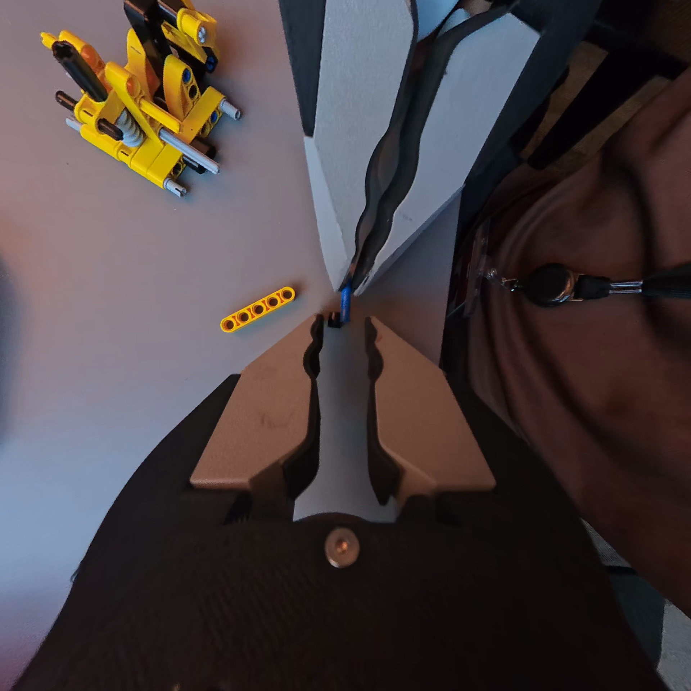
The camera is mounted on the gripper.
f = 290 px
Distance from camera: which is greater, the table at pixel (149,374) or the spot at (687,87)? Answer in a sentence.
=> My answer is the spot at (687,87).
Looking at this photo, what's the depth of the yellow model at pixel (142,104)? I need it in millimetres. Tell me briefly.
=> Close to 114 mm.
Identify whichever of the spot at (244,170) and the spot at (280,656) lies farther from the camera. Answer in a sentence.
=> The spot at (244,170) is the more distant one.
